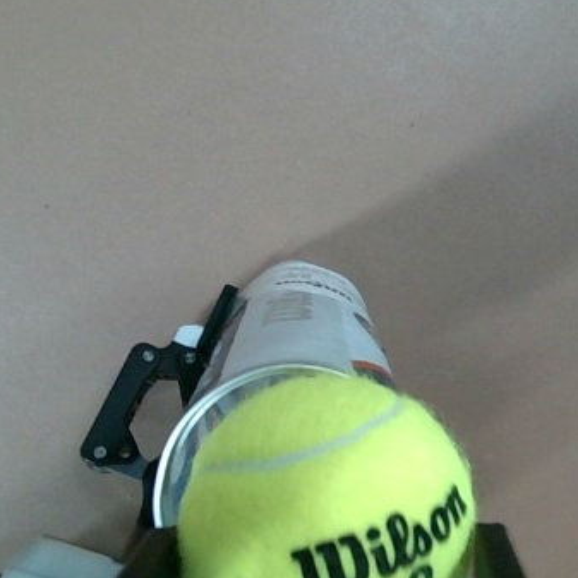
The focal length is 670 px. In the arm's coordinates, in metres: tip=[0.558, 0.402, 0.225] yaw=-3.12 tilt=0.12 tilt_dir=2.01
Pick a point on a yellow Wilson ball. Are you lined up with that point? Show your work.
Yellow Wilson ball: pixel (323, 525)
Spot straight below the gripper: (328, 549)
Offset right in the image ~ 0.000 m
Offset up in the image ~ 0.027 m
Image right, in the arm's axes = (cos(yaw), sin(yaw)) = (cos(-3.12), sin(-3.12)) = (-1.000, -0.022)
Image up, in the arm's axes = (-sin(yaw), cos(yaw)) = (0.022, -1.000)
Move = offset right * image right + offset up * image up = 0.000 * (-1.000, -0.022) + 0.027 * (0.022, -1.000) = (0.001, -0.027) m
Target = tip + move = (0.558, 0.402) + (0.001, -0.027) = (0.559, 0.375) m
Distance to move = sqrt(0.001**2 + (-0.027)**2) = 0.027 m
Lined up (within 0.02 m)? 0.027 >= 0.02, so no
